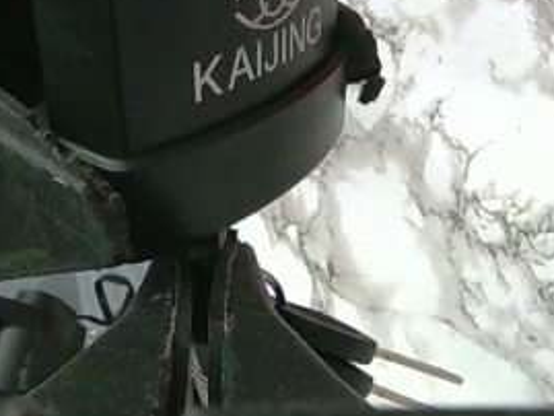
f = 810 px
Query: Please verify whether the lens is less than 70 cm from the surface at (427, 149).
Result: yes
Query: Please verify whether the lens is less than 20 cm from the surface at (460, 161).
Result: no
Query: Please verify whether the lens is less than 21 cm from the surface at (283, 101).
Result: yes
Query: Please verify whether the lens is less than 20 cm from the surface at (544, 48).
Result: no
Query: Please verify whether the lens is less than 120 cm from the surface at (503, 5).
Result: yes
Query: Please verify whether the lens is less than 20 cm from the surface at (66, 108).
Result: yes
